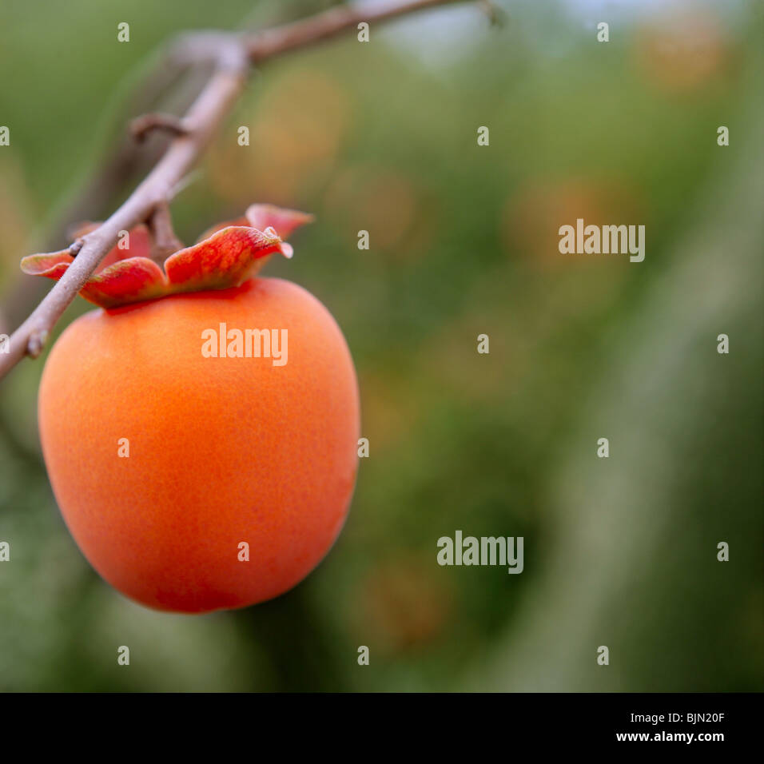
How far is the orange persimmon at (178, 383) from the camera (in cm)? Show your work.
Opposite edges: (252, 204), (252, 604)
True span ~ 7.9 cm
Apparent span = 604 - 204 = 400 px
Focal length ~ 1890 px
Depth = focal length * true span / apparent span = 1890 * 7.9 / 400 = 37.3 cm
